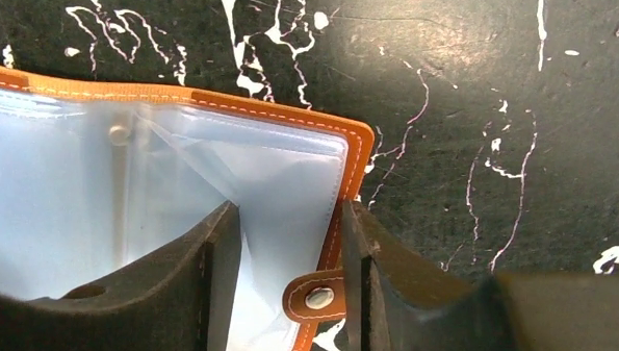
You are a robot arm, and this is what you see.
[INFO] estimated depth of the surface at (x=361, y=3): 127 mm
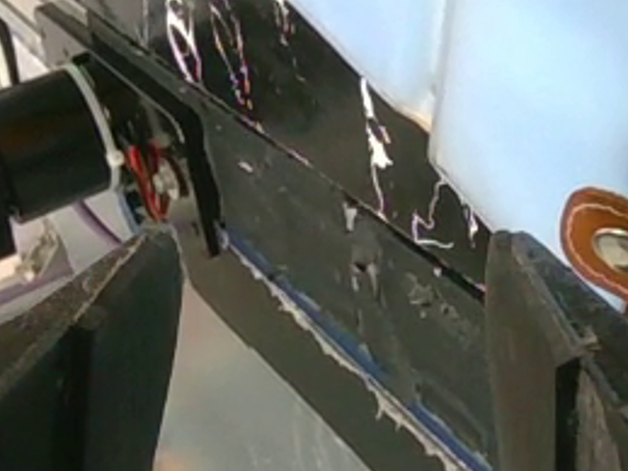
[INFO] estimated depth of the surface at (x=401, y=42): 235 mm
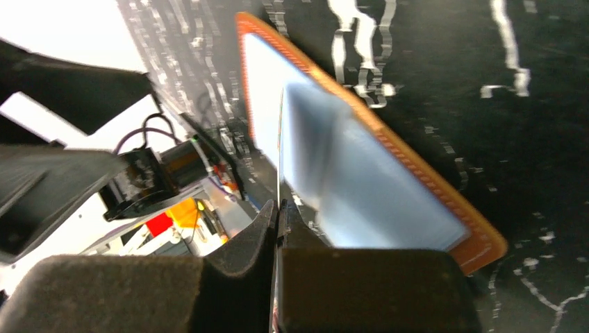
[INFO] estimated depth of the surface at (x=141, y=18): 396 mm
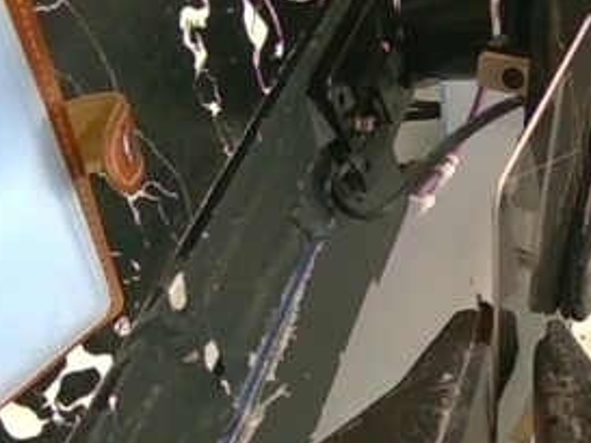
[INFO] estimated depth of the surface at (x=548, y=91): 169 mm
